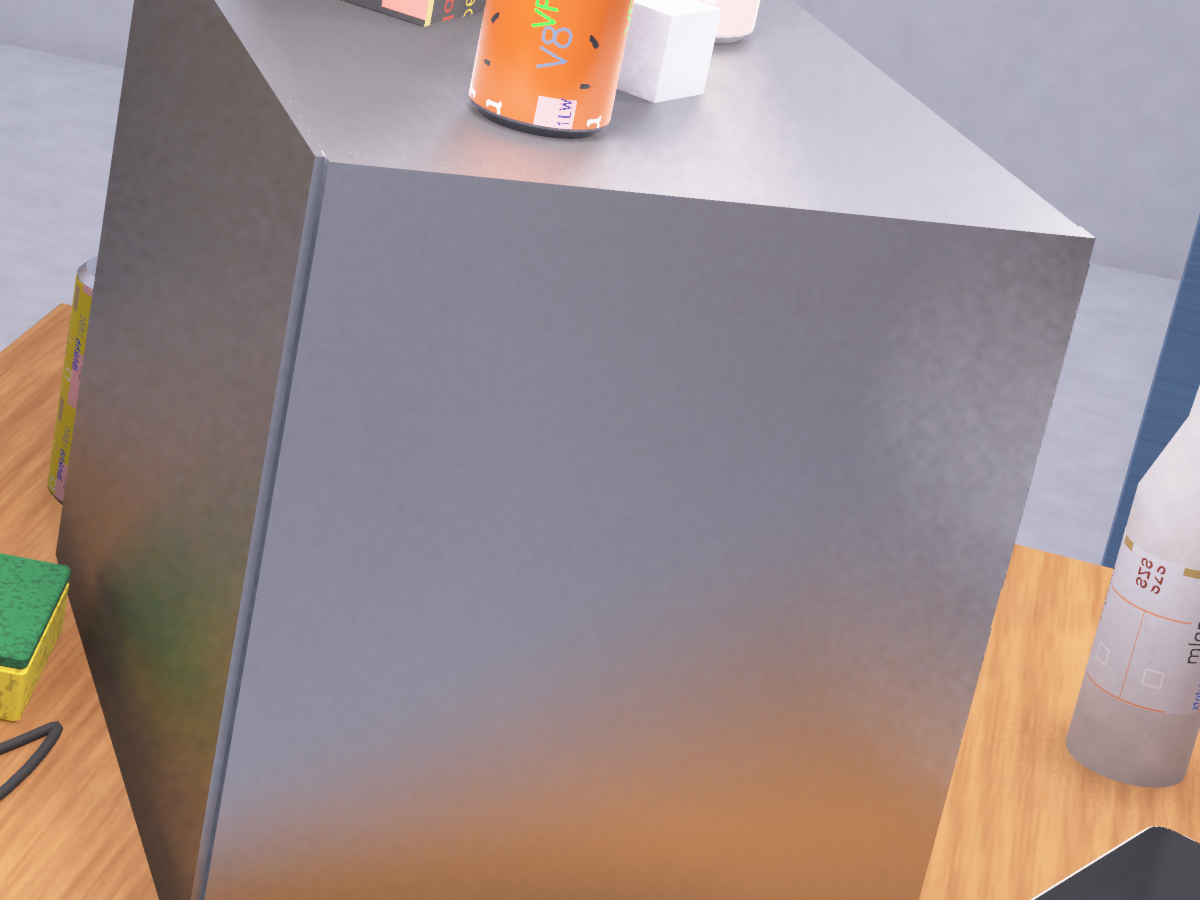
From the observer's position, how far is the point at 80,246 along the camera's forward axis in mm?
3901

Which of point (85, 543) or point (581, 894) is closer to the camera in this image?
point (581, 894)

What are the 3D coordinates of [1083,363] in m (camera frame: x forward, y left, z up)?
(4.275, -0.690, 0.123)

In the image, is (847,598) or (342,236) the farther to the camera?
(847,598)

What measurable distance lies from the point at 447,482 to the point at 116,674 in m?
0.27

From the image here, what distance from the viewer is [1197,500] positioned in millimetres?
1388

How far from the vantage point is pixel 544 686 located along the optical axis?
1.12 m

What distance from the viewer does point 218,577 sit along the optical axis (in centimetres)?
110.8

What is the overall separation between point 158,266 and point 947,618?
36.1 centimetres

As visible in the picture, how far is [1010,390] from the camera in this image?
1124mm

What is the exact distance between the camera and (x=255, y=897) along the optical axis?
1118 mm

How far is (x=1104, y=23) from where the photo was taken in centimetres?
462.6

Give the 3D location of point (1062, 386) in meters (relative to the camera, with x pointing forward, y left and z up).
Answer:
(4.160, -0.643, 0.088)

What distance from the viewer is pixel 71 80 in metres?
4.59

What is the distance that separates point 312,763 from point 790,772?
0.19 metres

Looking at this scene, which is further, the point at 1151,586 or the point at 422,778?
the point at 1151,586

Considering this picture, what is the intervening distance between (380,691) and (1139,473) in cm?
237.9

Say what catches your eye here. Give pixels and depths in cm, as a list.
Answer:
- cube [668,49]: 116.0 cm
